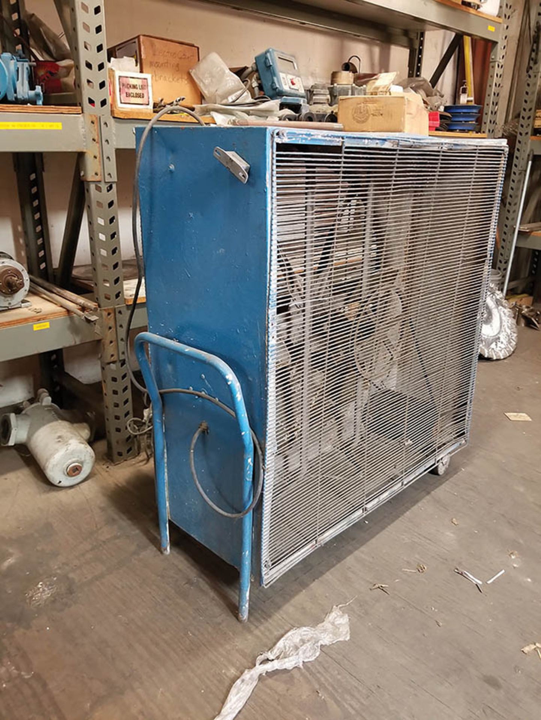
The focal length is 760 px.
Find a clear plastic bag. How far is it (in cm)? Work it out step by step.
Position in the image: (218, 81)
Endpoints: (197, 63), (249, 101)
Span in the image = √((249 - 197)² + (101 - 63)²) = 64 px
Real span ≈ 23.6 cm
Distance from the camera = focal length · real span / span in the image = 760 · 23.6 / 64 = 280.2 cm
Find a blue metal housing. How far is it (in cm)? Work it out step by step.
Position in the image: (226, 320)
Endpoints: (241, 615), (244, 129)
Span in the image = √((244 - 241)² + (615 - 129)²) = 486 px
Real span ≈ 128.9 cm
Distance from the camera = focal length · real span / span in the image = 760 · 128.9 / 486 = 201.6 cm
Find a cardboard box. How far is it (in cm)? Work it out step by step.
Position in the image: (383, 114)
Endpoints: (338, 111), (428, 116)
Span in the image = √((428 - 338)² + (116 - 111)²) = 90 px
Real span ≈ 26.7 cm
Distance from the camera = focal length · real span / span in the image = 760 · 26.7 / 90 = 225.5 cm
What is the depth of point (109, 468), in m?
2.77
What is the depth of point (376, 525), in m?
2.52
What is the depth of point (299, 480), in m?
2.12
